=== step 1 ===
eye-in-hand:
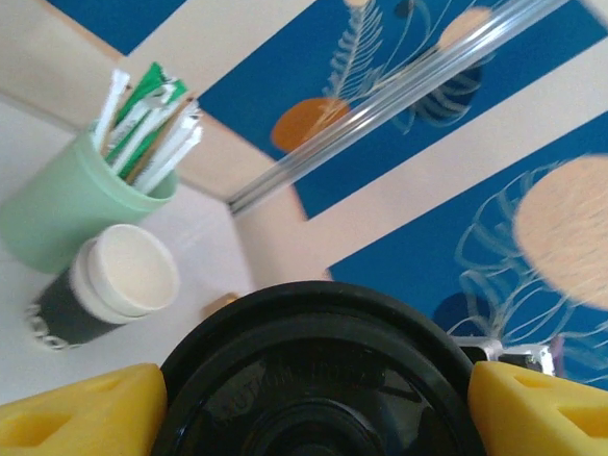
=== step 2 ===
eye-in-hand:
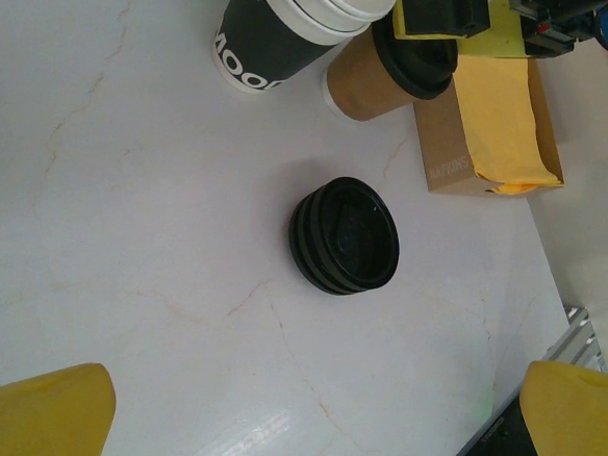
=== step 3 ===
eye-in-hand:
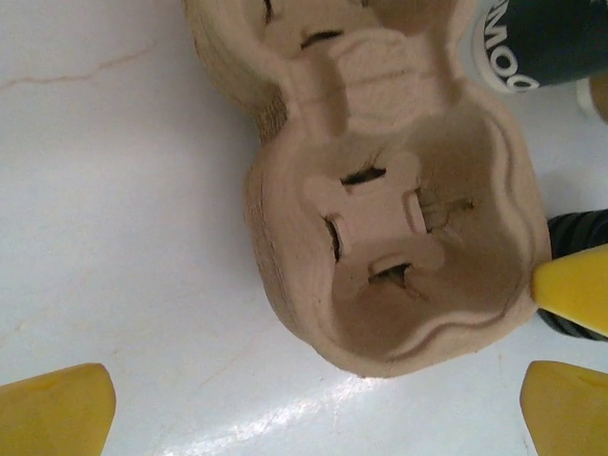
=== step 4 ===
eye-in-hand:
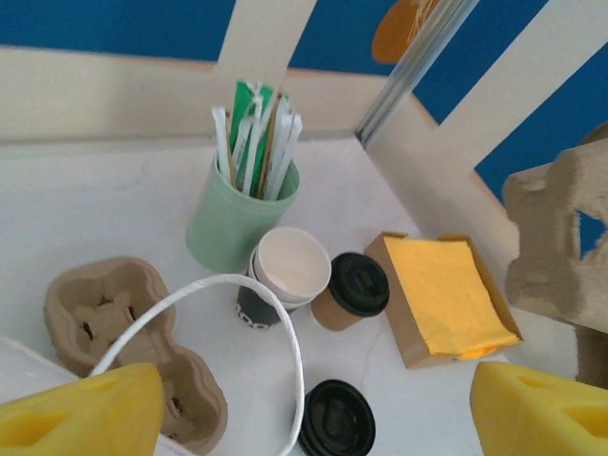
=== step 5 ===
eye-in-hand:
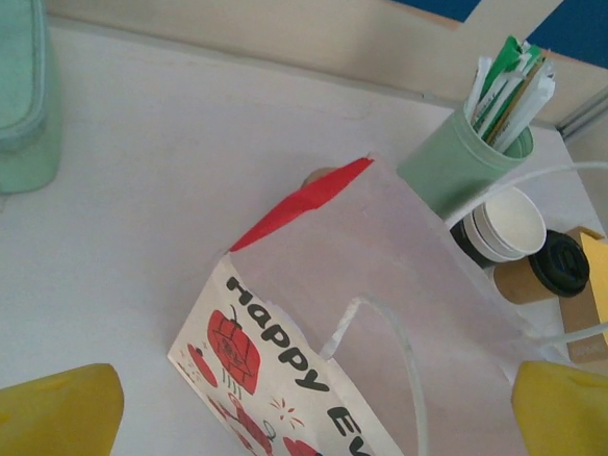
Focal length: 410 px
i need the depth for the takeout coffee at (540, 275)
approx. 494 millimetres
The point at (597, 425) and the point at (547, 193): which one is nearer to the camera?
the point at (597, 425)
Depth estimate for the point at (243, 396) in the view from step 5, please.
approx. 265 millimetres
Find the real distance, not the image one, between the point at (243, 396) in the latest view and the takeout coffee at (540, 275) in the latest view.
approx. 404 millimetres
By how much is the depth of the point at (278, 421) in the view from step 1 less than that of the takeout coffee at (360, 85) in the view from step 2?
255 millimetres
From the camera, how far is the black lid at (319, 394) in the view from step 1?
approx. 90 millimetres
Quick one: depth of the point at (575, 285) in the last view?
approx. 489 millimetres
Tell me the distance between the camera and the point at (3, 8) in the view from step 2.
approx. 250 millimetres
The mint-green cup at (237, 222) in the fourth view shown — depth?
approx. 473 millimetres
